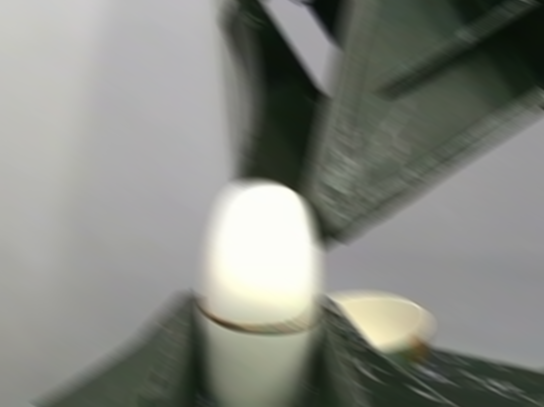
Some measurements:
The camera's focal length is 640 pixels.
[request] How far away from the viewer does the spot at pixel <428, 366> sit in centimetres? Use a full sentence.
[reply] Measured from the camera, the spot at pixel <428, 366> is 79.0 centimeters away.
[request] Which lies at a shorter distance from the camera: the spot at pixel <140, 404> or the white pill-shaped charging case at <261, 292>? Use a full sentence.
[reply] Looking at the spot at pixel <140, 404> and the white pill-shaped charging case at <261, 292>, the camera sits closer to the spot at pixel <140, 404>.
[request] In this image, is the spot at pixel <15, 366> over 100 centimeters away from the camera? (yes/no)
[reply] No.
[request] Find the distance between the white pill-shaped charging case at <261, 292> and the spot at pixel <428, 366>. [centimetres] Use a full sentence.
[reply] The white pill-shaped charging case at <261, 292> and the spot at pixel <428, 366> are 73.0 centimeters apart.
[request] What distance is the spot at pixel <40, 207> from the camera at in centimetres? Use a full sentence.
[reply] The distance between the lens and the spot at pixel <40, 207> is 73.0 centimeters.
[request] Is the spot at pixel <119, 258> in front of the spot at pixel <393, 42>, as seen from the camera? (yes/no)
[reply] No.
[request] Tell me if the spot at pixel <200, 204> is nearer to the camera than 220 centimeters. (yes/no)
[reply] Yes.
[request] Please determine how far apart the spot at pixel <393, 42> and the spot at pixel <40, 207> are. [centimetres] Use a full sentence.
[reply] The real-world distance between the spot at pixel <393, 42> and the spot at pixel <40, 207> is approximately 64.5 centimeters.
